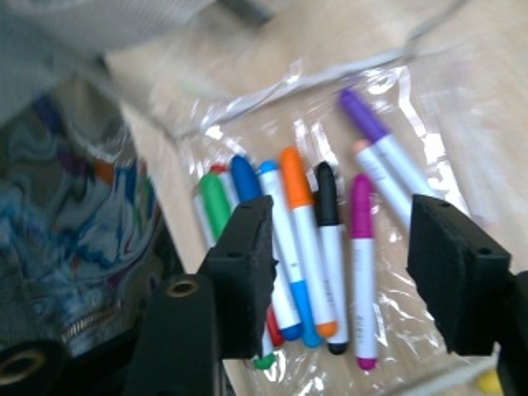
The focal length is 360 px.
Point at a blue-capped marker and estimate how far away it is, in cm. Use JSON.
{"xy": [246, 185], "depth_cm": 25.5}
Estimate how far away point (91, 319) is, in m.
0.269
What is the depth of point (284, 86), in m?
0.280
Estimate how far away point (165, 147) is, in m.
0.275
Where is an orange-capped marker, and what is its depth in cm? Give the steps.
Location: (297, 193)
Edges: (288, 149), (329, 336)
Apparent size = √((329 - 288)² + (336 - 149)²) = 191 px
Physical size ≈ 13.4 cm
Depth = focal length × physical size / apparent size = 360 × 13.4 / 191 = 25.3 cm
